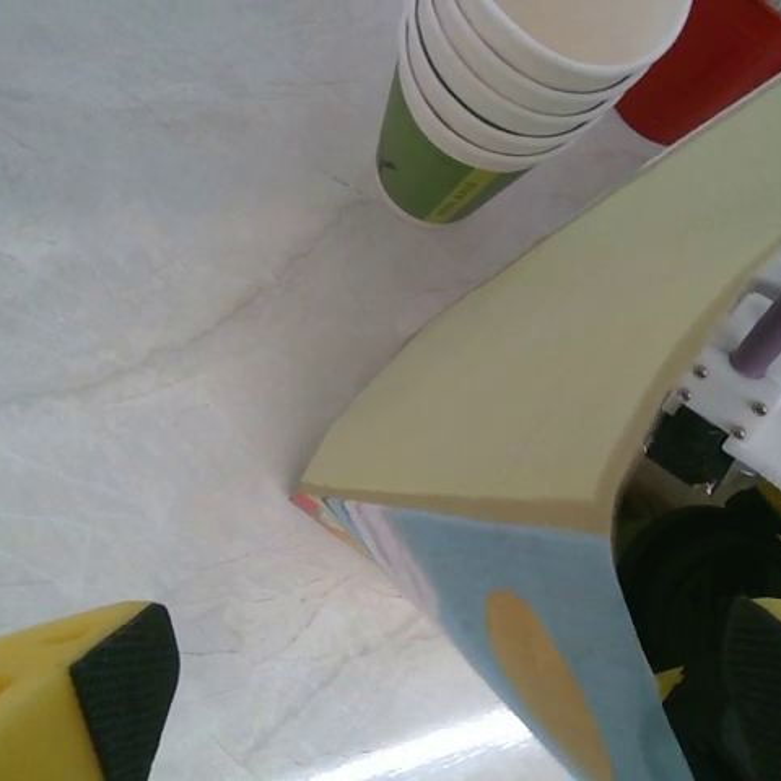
**Question:** how far forward along the gripper's pointing direction is the red cup near (734, 44) relative to the finger tips
Roughly is fine.
**Answer:** 31 centimetres.

**Question:** What move in the plane at right angles to the fingers makes the tool tip face the red cup near (734, 44) head-on? Roughly is fine.
**Answer:** 15 centimetres right; 9 centimetres up.

